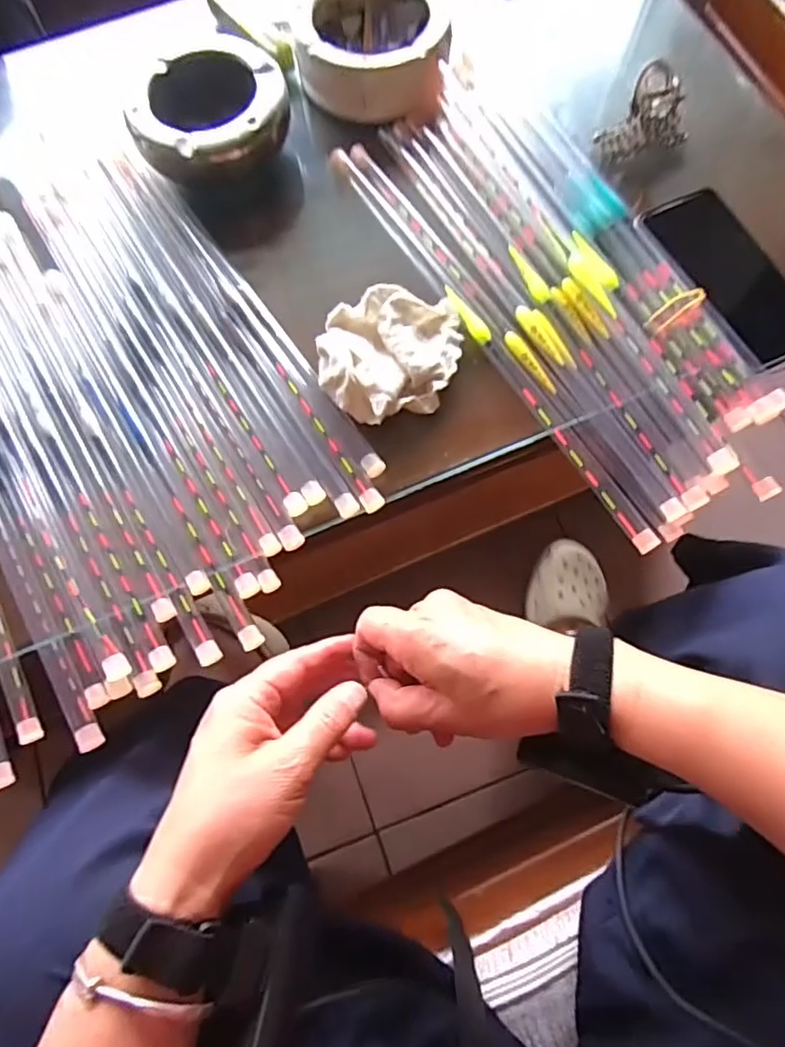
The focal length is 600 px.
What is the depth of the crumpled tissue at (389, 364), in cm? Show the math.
Edge pixels: (316, 354), (462, 354)
Physical size: about 11.1 cm
Size in the image = 462 - 316 = 146 px
Depth = focal length * physical size / size in the image = 600 * 11.1 / 146 = 45.6 cm
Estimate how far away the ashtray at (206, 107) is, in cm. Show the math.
Edge pixels: (123, 107), (290, 107)
Physical size: about 14.4 cm
Size in the image = 290 - 123 = 167 px
Depth = focal length * physical size / size in the image = 600 * 14.4 / 167 = 51.7 cm
